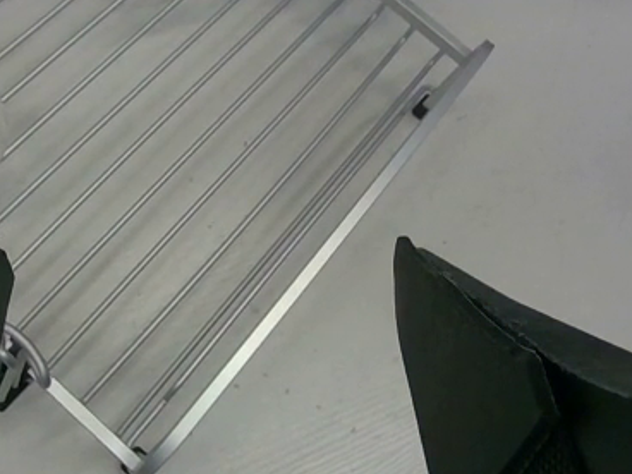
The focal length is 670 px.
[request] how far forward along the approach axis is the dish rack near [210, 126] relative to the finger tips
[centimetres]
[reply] 23.6 centimetres
